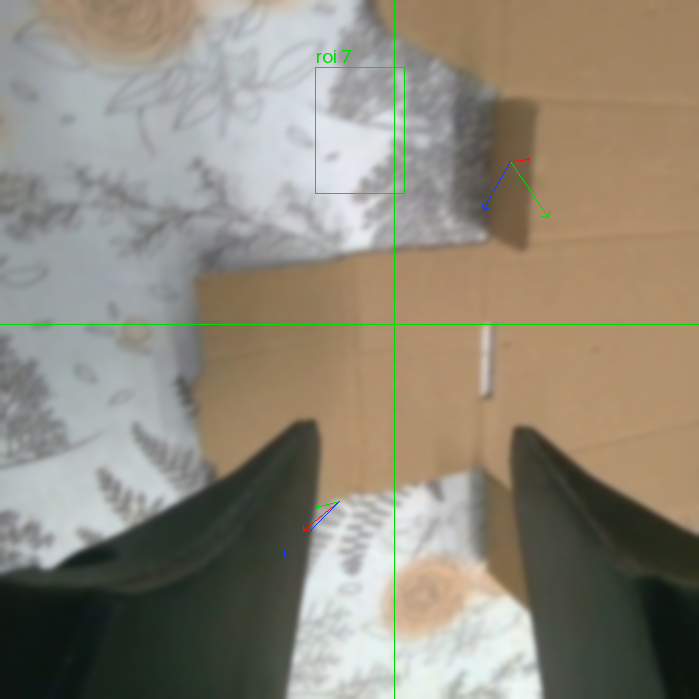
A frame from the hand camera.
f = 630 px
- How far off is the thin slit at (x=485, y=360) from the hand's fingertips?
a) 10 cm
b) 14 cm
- a) 10 cm
